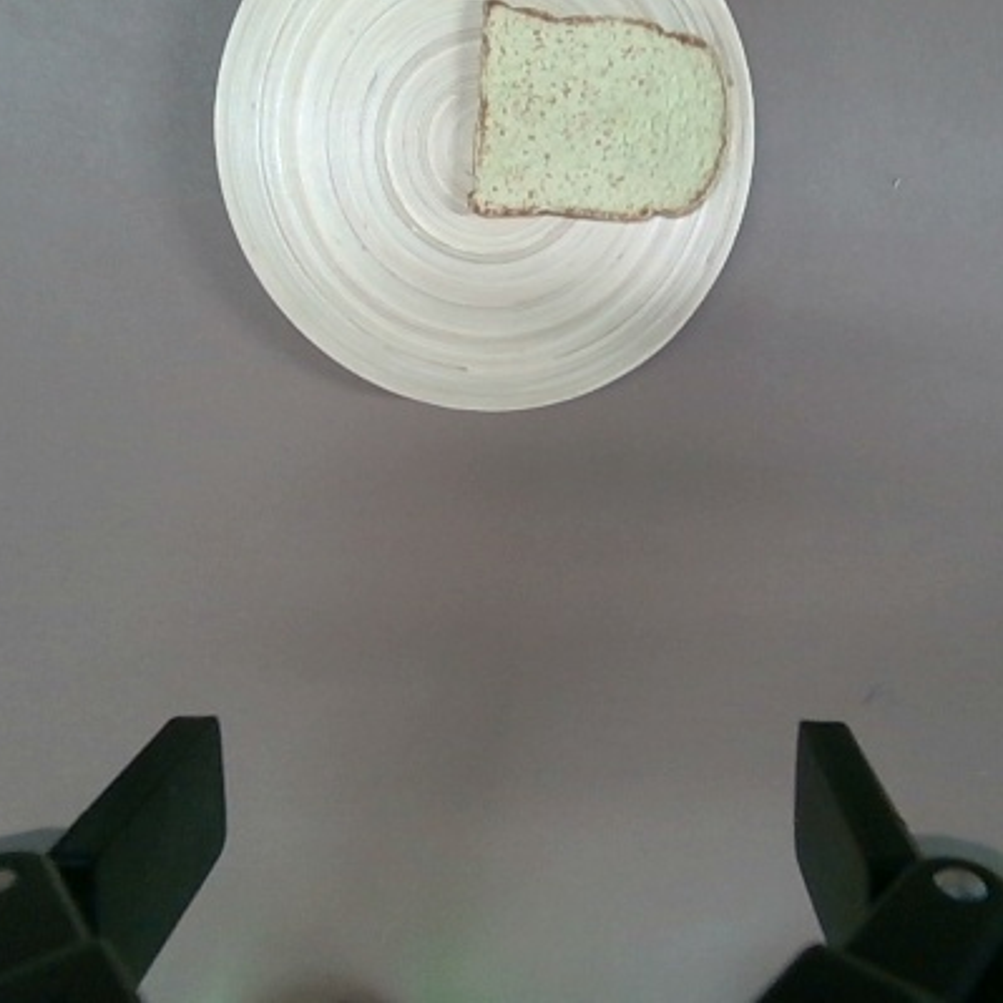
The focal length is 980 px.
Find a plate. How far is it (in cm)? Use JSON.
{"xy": [348, 86], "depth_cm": 53.4}
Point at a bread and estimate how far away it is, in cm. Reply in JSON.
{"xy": [599, 109], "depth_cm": 54.8}
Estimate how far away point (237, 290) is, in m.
0.561
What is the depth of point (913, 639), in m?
0.733
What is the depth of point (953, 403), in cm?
69.4
